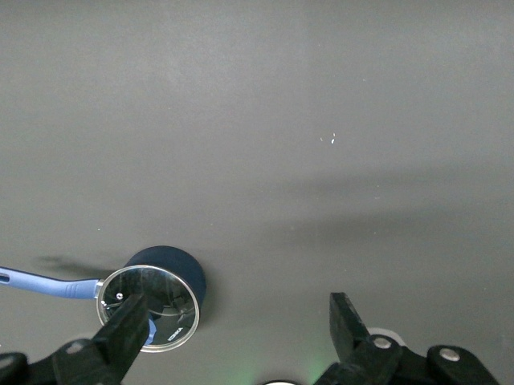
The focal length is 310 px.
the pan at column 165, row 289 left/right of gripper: left
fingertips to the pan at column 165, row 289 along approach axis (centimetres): 34.9
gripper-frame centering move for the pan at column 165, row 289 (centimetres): 15.0 to the left; 12.6 down
